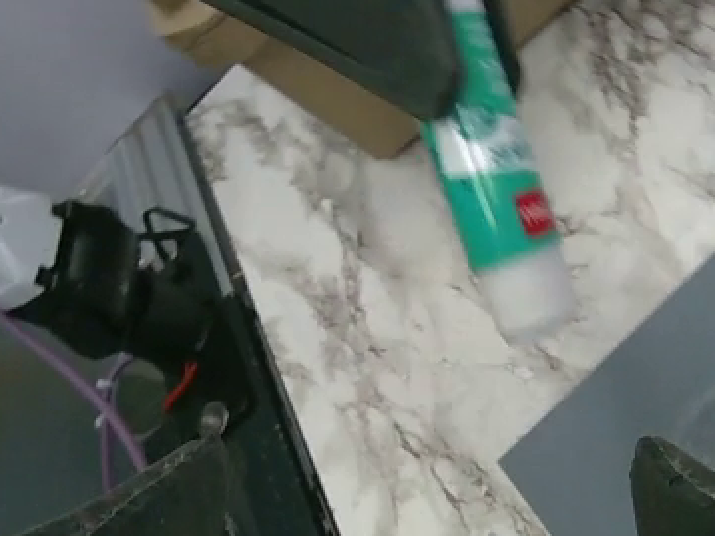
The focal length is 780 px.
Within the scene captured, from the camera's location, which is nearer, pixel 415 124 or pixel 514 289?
pixel 514 289

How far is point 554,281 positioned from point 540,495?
0.282 m

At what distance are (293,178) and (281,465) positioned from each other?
23.3cm

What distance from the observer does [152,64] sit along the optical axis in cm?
80.2

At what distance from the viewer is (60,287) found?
1.699ft

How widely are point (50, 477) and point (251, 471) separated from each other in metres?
0.247

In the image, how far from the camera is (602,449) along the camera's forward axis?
1.267 ft

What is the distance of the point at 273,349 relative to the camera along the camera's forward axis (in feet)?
1.903

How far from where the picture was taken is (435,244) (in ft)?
1.699

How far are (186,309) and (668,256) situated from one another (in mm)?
358

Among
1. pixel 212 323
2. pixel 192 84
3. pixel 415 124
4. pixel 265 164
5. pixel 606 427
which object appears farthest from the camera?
pixel 192 84

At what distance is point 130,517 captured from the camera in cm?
10.7

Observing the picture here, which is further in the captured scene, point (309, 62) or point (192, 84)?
point (192, 84)

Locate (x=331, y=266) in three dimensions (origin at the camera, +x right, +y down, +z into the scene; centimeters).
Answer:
(-1.7, -0.1, 57.5)

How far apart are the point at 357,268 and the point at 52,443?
1.134 feet

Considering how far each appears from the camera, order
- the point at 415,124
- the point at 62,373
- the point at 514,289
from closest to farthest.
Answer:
the point at 514,289, the point at 415,124, the point at 62,373

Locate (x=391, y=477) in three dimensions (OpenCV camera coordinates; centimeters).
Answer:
(2.0, 12.7, 46.7)

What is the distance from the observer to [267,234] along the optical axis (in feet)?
2.083

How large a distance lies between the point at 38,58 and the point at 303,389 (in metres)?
0.431

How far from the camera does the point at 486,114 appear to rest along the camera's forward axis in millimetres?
149

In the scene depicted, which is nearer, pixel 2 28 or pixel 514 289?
pixel 514 289

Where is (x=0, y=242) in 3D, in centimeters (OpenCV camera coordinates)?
(-21.0, -1.4, 49.6)

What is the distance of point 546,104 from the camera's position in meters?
0.503
